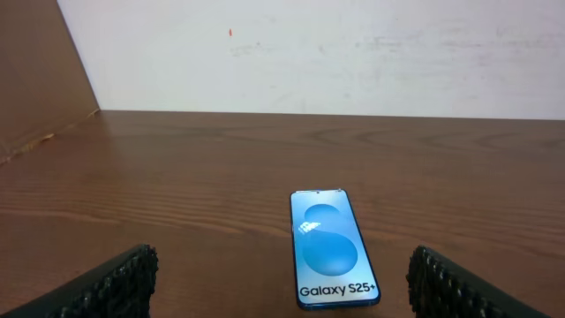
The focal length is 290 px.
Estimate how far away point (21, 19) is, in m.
0.511
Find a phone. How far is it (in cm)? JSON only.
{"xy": [334, 275], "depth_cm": 27.0}
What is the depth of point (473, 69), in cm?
52.4
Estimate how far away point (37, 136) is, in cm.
54.2
